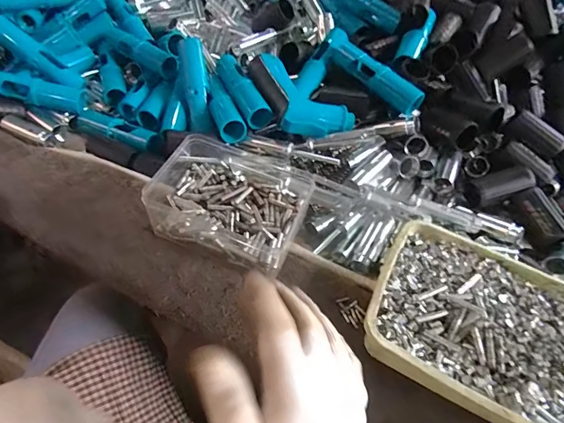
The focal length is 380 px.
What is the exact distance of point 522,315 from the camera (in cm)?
32.9

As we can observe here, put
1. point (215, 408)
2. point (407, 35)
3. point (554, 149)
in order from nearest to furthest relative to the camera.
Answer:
1. point (215, 408)
2. point (554, 149)
3. point (407, 35)

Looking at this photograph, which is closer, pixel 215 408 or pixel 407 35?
pixel 215 408

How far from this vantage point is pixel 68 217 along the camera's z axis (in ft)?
1.28

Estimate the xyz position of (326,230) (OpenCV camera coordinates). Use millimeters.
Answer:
(46, 23, 422)

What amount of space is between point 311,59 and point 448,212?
0.856 ft

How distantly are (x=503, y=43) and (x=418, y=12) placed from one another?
11.8 centimetres

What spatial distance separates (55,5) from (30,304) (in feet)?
2.49

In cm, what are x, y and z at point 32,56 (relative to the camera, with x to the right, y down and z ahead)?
(-33.2, -20.4, 49.9)

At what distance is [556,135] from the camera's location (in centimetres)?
46.4

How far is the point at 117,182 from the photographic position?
417 mm

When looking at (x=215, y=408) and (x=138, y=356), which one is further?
(x=138, y=356)

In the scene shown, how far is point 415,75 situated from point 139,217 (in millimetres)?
361

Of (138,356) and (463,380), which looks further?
(138,356)

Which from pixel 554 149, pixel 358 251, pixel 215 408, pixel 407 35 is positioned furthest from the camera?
pixel 407 35

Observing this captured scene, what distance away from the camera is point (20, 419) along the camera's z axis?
263 millimetres

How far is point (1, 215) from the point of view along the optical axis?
397 millimetres

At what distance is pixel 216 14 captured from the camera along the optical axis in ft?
2.23

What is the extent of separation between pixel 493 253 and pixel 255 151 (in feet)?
0.86

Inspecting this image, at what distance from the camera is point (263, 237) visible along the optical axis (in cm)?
36.1

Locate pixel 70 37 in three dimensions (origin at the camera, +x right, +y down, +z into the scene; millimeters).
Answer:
(-302, -244, 540)

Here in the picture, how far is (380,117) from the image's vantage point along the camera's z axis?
0.53 m

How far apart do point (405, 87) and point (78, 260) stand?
0.42 metres
